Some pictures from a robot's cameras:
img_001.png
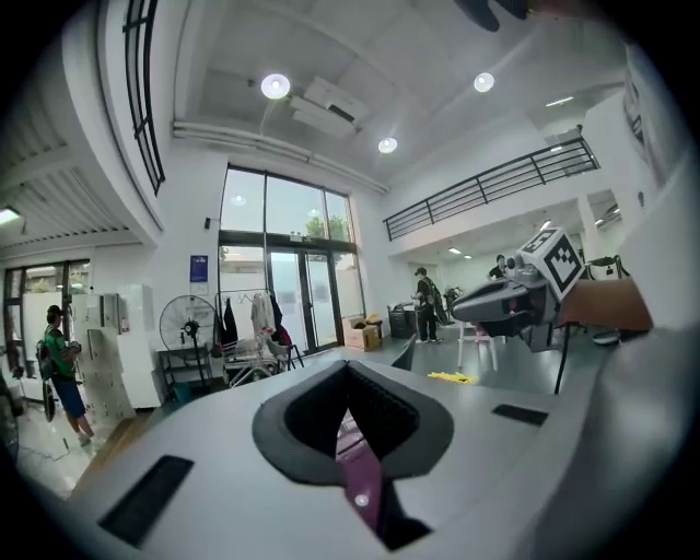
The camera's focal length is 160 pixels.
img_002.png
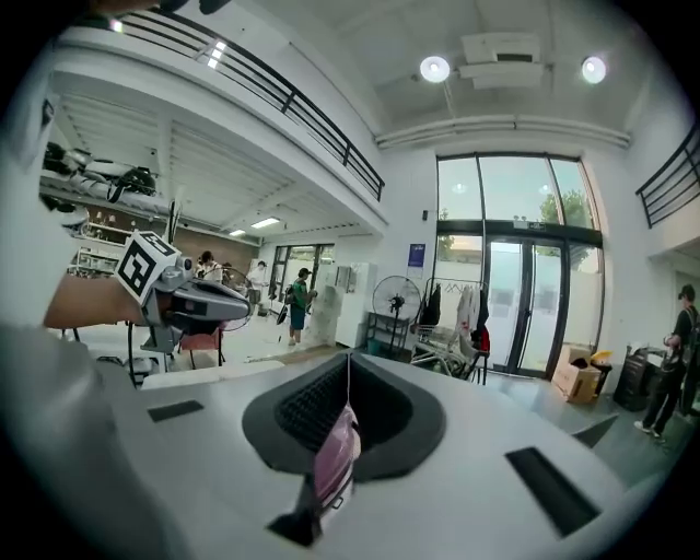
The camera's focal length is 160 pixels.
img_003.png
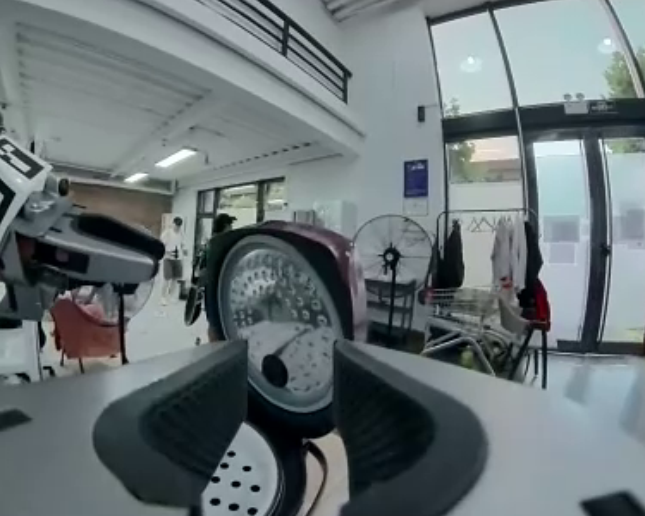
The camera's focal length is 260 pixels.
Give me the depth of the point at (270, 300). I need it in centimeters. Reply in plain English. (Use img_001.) 264 centimeters.
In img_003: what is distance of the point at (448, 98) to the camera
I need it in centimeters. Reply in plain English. Roughly 285 centimeters.
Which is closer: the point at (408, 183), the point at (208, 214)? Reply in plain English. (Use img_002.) The point at (408, 183) is the nearer one.
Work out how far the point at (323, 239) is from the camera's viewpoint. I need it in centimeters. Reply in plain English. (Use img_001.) 411 centimeters, roughly.
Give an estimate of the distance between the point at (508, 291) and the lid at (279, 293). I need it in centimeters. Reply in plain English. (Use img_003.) Around 236 centimeters, point to point.
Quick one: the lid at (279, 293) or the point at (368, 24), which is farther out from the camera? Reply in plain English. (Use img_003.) That's the point at (368, 24).
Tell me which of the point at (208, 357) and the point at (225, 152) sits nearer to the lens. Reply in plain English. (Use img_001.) The point at (208, 357) is closest.
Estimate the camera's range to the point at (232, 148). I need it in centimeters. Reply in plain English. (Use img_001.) 263 centimeters.
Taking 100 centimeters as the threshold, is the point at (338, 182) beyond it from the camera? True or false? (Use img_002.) true
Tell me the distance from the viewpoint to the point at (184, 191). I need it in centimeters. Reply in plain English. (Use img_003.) I'd say 588 centimeters.
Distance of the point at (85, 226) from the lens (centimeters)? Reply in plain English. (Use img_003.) The camera is 21 centimeters from the point at (85, 226).
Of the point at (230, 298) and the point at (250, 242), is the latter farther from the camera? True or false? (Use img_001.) true
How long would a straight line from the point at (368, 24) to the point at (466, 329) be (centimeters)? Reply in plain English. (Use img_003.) My estimate is 433 centimeters.
